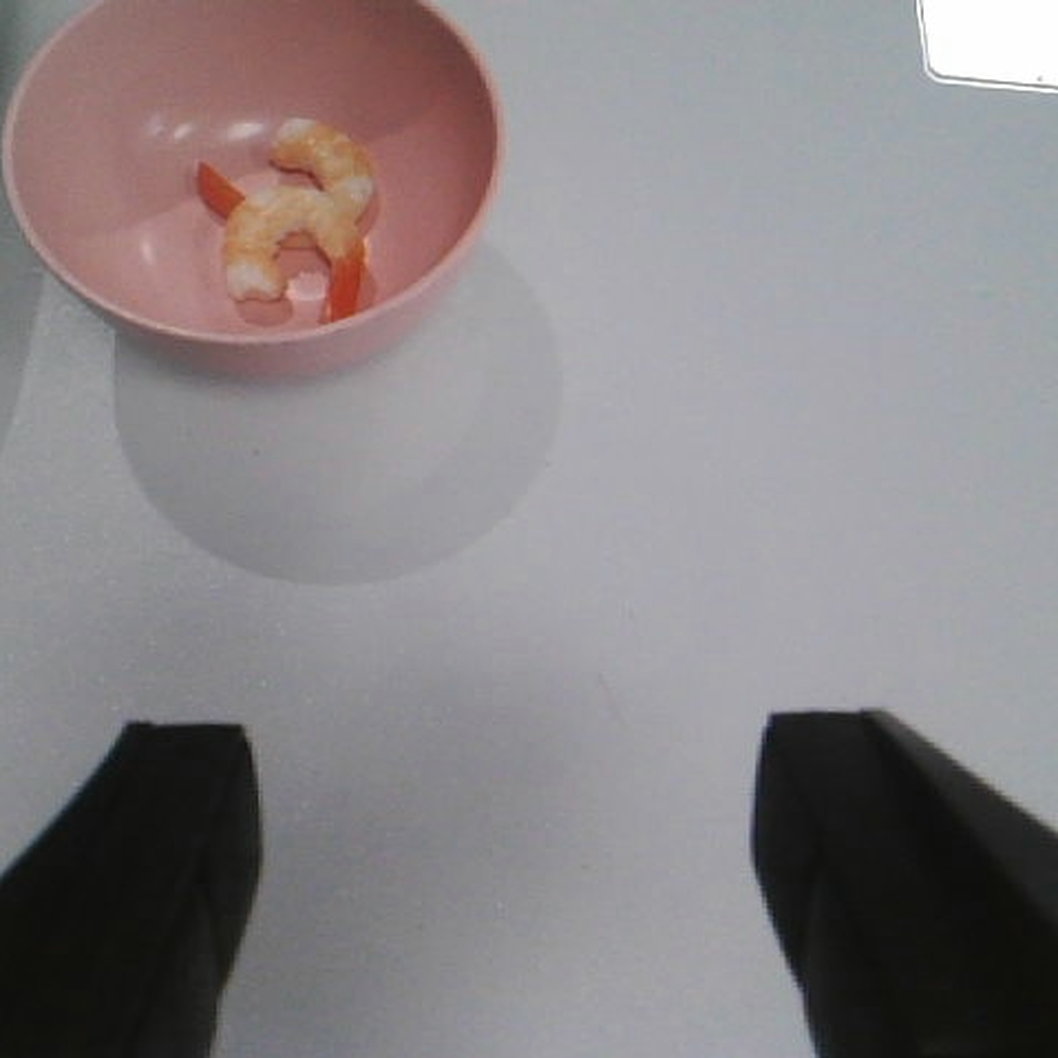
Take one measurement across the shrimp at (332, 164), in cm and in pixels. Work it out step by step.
Physical span ≈ 3.7 cm
Edges: (279, 128), (372, 191)
Span in the image = √((372 - 279)² + (191 - 128)²) = 112 px
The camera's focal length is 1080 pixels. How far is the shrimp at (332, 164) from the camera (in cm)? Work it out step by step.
Distance = focal length × physical span / span in the image = 1080 × 3.7 / 112 = 35.7 cm
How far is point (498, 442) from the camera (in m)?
0.333
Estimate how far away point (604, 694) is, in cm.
30.4
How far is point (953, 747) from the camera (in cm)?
30.3
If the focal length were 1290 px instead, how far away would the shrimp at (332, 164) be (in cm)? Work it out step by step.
Distance = focal length × physical span / span in the image = 1290 × 3.7 / 112 = 42.6 cm
